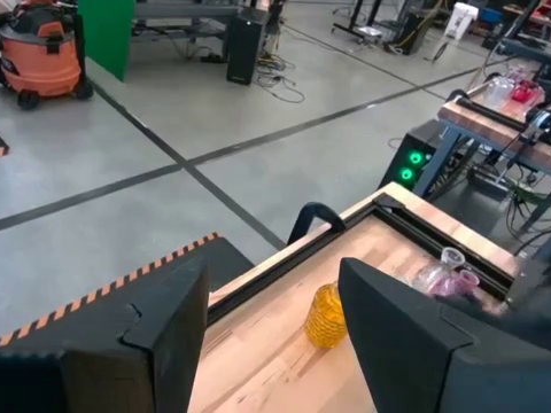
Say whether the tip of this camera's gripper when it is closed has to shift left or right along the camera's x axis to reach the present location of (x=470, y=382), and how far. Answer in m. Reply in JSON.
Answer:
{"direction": "right", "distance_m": 0.028}

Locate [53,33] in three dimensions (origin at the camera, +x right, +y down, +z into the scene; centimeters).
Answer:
(-146.8, -114.5, 233.4)

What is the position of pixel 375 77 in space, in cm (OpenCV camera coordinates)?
(129.8, -168.5, 496.5)

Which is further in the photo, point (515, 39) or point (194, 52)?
point (194, 52)

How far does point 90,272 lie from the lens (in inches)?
61.42

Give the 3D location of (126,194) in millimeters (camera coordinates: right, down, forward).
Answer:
(-830, -68, 2012)

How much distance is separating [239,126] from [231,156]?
0.472 m

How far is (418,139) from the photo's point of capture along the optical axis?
2257mm

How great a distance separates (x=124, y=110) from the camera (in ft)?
8.929

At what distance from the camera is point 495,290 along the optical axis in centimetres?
76.7

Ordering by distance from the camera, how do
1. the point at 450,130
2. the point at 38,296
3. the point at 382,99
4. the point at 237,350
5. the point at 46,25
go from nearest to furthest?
the point at 237,350 → the point at 38,296 → the point at 450,130 → the point at 46,25 → the point at 382,99

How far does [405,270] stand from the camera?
76.3 centimetres

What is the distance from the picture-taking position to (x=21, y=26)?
225.2cm

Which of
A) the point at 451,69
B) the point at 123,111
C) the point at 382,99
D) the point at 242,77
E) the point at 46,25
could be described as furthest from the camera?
the point at 451,69

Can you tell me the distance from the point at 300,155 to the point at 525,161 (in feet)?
5.023

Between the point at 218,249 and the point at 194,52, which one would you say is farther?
the point at 194,52

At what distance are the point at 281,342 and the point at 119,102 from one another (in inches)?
107.98

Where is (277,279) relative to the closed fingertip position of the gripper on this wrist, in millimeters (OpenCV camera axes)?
(1, 107, 542)

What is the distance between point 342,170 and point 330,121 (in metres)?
0.839

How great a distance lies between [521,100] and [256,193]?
56.09 inches

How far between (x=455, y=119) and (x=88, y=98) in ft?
8.114

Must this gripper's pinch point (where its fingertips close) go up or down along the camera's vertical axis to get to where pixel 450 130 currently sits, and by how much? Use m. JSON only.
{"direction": "up", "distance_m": 0.365}

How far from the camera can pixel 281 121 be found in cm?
325.9

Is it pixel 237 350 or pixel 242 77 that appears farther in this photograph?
pixel 242 77

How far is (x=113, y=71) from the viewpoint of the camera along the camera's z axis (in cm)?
317.2

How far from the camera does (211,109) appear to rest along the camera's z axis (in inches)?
121.56

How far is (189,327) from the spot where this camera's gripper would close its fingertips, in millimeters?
37
